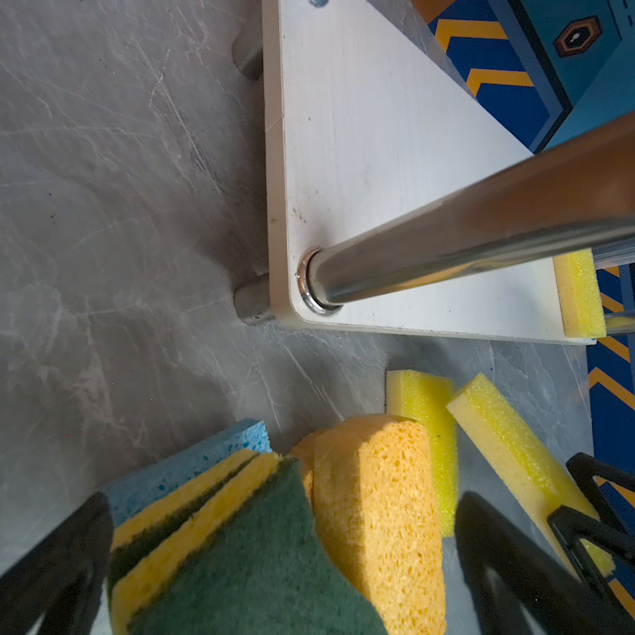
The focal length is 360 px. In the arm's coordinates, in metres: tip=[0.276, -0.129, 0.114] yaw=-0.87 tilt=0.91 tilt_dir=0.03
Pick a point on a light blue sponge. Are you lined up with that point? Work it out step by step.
Light blue sponge: at (145, 486)
Where the gripper would land if lowered straight down: (173, 471)
Error right in the picture ≈ -0.011 m
Error up in the picture ≈ -0.004 m
Picture right, in the arm's axes = (cos(yaw), sin(yaw)) = (cos(-0.87), sin(-0.87)) = (0.645, -0.764)
Picture up, in the arm's axes = (-sin(yaw), cos(yaw)) = (0.764, 0.645)
Move = error right × picture right + error up × picture up = -0.011 × (0.645, -0.764) + (-0.004) × (0.764, 0.645) = (-0.010, 0.006) m
Goal = tip + move = (0.276, -0.129) + (-0.010, 0.006) = (0.266, -0.123) m
Length of the move = √((-0.010)² + 0.006²) = 0.012 m
Lined up (within 0.02 m)? 0.012 < 0.02, so yes
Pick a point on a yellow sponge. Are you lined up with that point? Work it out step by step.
Yellow sponge: at (420, 393)
Where the gripper would land if lowered straight down: (173, 471)
Error right in the picture ≈ 0.195 m
Error up in the picture ≈ 0.028 m
Picture right, in the arm's axes = (cos(yaw), sin(yaw)) = (cos(-0.87), sin(-0.87)) = (0.645, -0.764)
Picture up, in the arm's axes = (-sin(yaw), cos(yaw)) = (0.764, 0.645)
Move = error right × picture right + error up × picture up = 0.195 × (0.645, -0.764) + 0.028 × (0.764, 0.645) = (0.147, -0.131) m
Goal = tip + move = (0.276, -0.129) + (0.147, -0.131) = (0.423, -0.260) m
Length of the move = √(0.147² + (-0.131)²) = 0.197 m
Lined up (within 0.02 m)? 0.197 ≥ 0.02, so no
